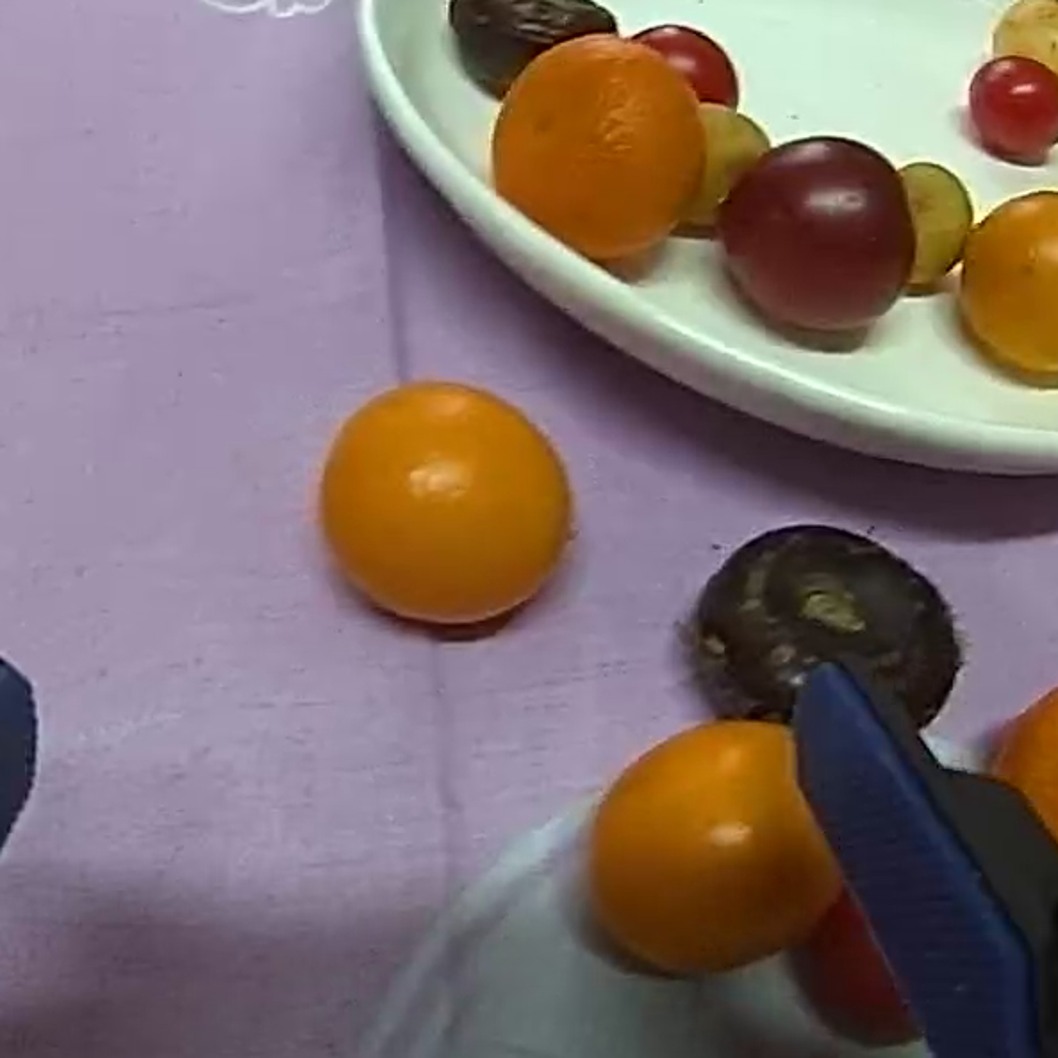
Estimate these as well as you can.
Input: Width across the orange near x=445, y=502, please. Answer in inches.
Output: about 1.5 inches
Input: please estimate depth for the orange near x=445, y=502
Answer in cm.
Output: about 15.7 centimetres
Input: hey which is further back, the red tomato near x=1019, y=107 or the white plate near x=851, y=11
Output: the white plate
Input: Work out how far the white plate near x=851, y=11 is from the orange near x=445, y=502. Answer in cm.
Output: about 24.8 centimetres
